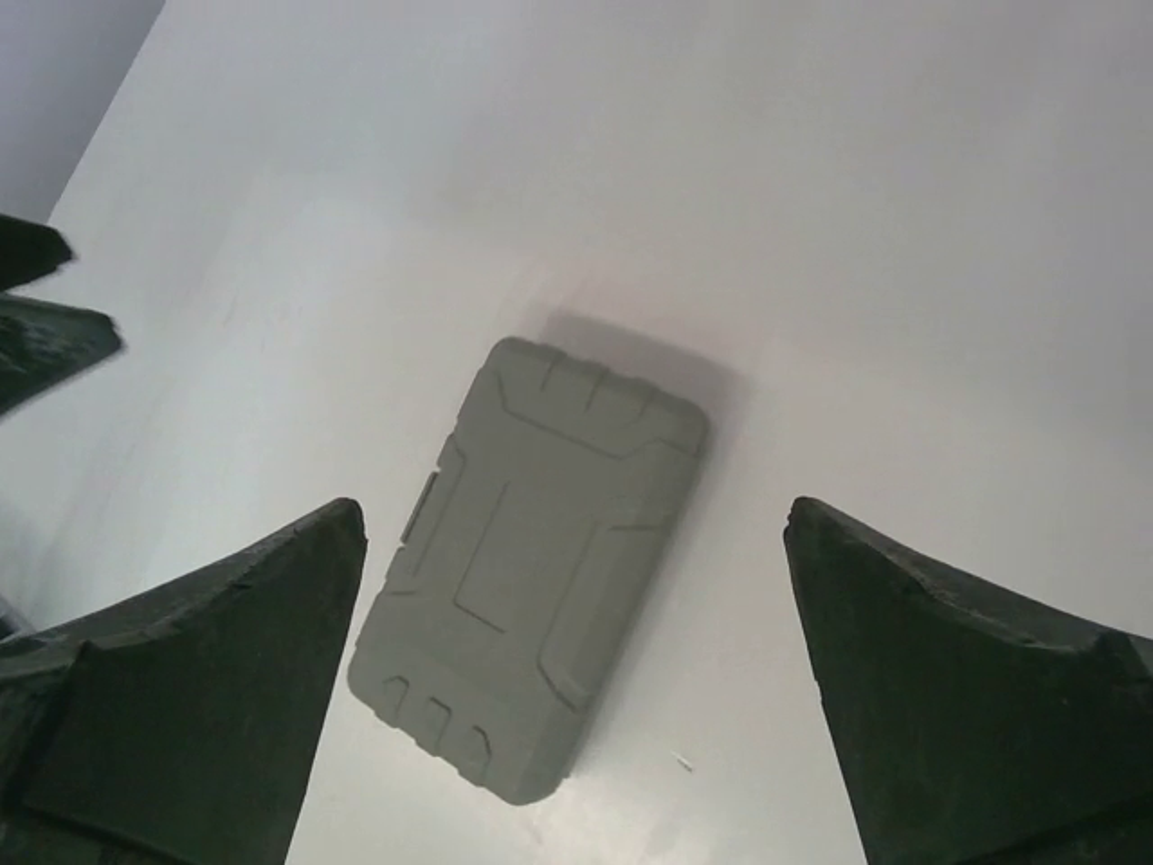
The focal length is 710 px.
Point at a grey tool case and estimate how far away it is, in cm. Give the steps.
Position in the image: (534, 539)
Opposite edges: (440, 756), (607, 369)
Apparent size = sqrt((607 - 440)**2 + (756 - 369)**2) = 421 px
True size ~ 19.4 cm
Distance = focal length * true size / apparent size = 710 * 19.4 / 421 = 32.7 cm
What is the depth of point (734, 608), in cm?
33.6
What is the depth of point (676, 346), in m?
0.37
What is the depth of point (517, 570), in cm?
32.7
